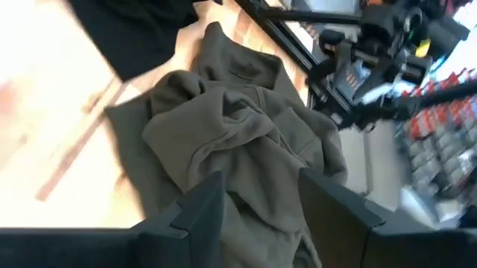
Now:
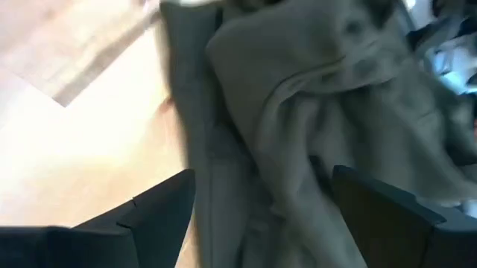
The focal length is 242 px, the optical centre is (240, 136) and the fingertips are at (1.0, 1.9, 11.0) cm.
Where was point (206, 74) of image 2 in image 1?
[146, 152]
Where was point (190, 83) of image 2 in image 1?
[135, 160]
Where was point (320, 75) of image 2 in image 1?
[220, 141]
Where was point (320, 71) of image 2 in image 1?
[219, 139]
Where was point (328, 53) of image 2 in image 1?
[216, 132]
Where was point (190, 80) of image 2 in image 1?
[135, 158]
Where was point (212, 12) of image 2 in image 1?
[143, 104]
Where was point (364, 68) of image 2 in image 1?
[249, 129]
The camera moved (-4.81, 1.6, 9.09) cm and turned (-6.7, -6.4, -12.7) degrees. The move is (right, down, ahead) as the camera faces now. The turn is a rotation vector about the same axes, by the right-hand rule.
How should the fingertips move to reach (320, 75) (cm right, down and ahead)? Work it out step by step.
In image 1: (220, 141)
Lens distortion: small
With the camera's turn undone = (220, 141) rotated by (6.7, 6.4, 12.7) degrees = (249, 111)
Disparity in x = 249 - 320 = -71 px
Pixels from centre = 249 - 240 = 9 px
Depth = (focal length * move right - pixels from centre * move ahead) / disparity = (242 * (-4.81) - 9 * 9.09) / (-71) = (-1164.02 - 81.81) / (-71) = -1245.83 / (-71) = 17.5 cm
Right of the camera = (x - centre x) * depth / focal length = (320 - 240) * 17.5 / 242 = 5.8 cm
Down from the camera = (y - centre y) * depth / focal length = (75 - 136) * 17.5 / 242 = -4.4 cm
From the fingertips = (right, down, depth) - fingertips = (5.8, -4.4, 17.5) - (1.0, 1.9, 11.0) = (4.8, -6.3, 6.5) cm
Between the fingers? no
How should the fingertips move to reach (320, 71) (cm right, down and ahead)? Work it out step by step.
In image 1: (219, 139)
Lens distortion: small
With the camera's turn undone = (219, 139) rotated by (6.7, 6.4, 12.7) degrees = (249, 109)
Disparity in x = 249 - 320 = -71 px
Pixels from centre = 249 - 240 = 9 px
Depth = (focal length * move right - pixels from centre * move ahead) / disparity = (242 * (-4.81) - 9 * 9.09) / (-71) = (-1164.02 - 81.81) / (-71) = -1245.83 / (-71) = 17.5 cm
Right of the camera = (x - centre x) * depth / focal length = (320 - 240) * 17.5 / 242 = 5.8 cm
Down from the camera = (y - centre y) * depth / focal length = (71 - 136) * 17.5 / 242 = -4.7 cm
From the fingertips = (right, down, depth) - fingertips = (5.8, -4.7, 17.5) - (1.0, 1.9, 11.0) = (4.8, -6.6, 6.5) cm
Between the fingers? no
